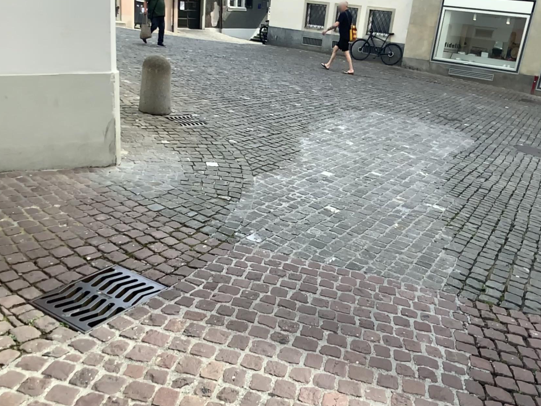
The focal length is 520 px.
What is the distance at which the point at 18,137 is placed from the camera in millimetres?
3762

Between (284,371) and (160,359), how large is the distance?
519 mm

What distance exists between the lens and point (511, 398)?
2.25 meters

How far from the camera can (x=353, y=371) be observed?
7.37ft

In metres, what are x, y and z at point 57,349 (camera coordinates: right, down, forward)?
(-0.87, 0.60, 2.11)

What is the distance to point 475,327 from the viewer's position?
279cm

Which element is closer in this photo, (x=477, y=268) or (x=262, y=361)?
(x=262, y=361)

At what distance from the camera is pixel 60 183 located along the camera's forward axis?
3777 mm

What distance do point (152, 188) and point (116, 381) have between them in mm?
2205

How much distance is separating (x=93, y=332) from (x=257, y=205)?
1985 mm

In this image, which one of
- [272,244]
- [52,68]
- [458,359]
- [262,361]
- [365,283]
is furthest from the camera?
[52,68]

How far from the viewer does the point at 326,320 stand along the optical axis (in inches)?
103

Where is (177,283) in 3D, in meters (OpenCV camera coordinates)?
(-0.49, 0.43, 2.74)

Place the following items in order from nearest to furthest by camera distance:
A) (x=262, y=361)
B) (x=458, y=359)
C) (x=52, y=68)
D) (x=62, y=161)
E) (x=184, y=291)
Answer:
(x=262, y=361) < (x=458, y=359) < (x=184, y=291) < (x=52, y=68) < (x=62, y=161)

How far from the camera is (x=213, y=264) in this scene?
302 centimetres

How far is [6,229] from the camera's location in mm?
2985

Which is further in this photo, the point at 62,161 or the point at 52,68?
the point at 62,161

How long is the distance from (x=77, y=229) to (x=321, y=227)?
1699mm

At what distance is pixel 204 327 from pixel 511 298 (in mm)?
2001

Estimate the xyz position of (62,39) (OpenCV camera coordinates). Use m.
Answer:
(-1.51, -1.19, 3.74)

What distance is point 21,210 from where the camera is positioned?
128 inches

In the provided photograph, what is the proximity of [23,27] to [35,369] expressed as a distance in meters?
2.56

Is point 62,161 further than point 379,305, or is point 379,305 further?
point 62,161
